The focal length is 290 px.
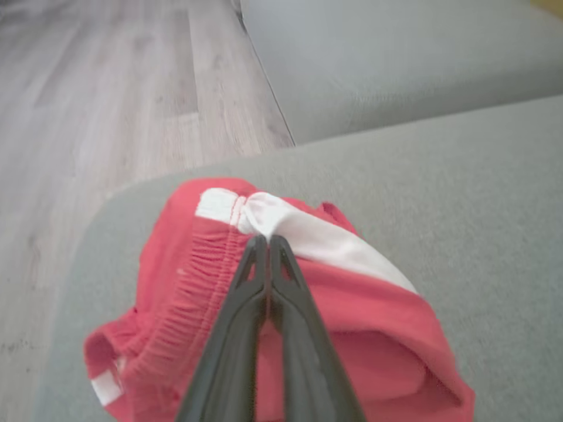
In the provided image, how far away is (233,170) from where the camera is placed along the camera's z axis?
1.093ft

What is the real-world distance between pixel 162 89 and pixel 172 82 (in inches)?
2.36

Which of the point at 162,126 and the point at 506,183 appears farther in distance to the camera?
the point at 162,126

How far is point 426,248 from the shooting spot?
24.2 centimetres

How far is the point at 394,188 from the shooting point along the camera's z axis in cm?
29.0

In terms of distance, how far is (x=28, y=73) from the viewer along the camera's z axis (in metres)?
1.415

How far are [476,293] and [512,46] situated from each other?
53.1cm

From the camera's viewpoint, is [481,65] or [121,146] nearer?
[481,65]

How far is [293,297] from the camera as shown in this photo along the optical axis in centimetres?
7.5

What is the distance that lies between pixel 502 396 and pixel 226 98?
114.7 centimetres

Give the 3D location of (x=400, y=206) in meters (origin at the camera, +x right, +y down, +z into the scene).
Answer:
(0.111, -0.004, 0.273)

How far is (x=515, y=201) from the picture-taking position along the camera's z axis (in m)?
0.265

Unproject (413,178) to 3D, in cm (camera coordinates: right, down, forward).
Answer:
(13.3, -3.3, 29.6)

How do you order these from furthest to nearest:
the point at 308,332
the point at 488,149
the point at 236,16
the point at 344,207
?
the point at 236,16, the point at 488,149, the point at 344,207, the point at 308,332

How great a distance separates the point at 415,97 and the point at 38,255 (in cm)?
96.5

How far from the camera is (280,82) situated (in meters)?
0.761

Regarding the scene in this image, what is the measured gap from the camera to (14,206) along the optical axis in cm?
84.3
